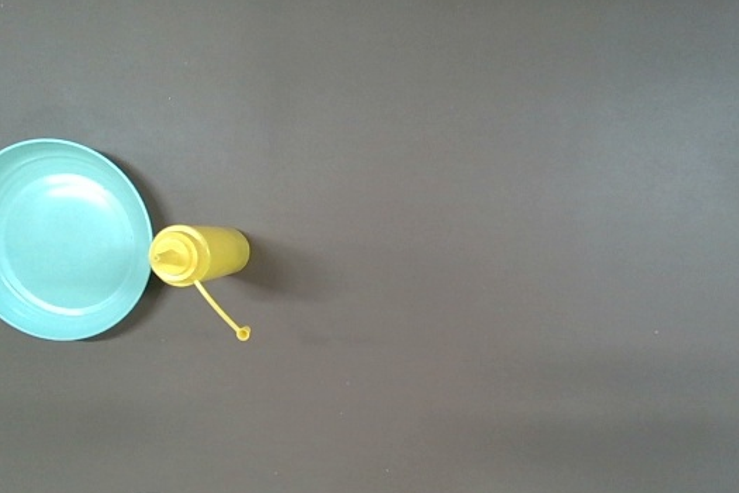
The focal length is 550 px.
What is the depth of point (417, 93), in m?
0.527
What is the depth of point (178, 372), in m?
0.579
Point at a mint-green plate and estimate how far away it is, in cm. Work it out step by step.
Pixel: (54, 231)
Edges: (54, 140), (54, 338)
Span in the image = 338 - 140 = 198 px
Actual span ~ 19.8 cm
Depth = focal length * actual span / span in the image = 550 * 19.8 / 198 = 55.0 cm
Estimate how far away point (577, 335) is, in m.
0.558
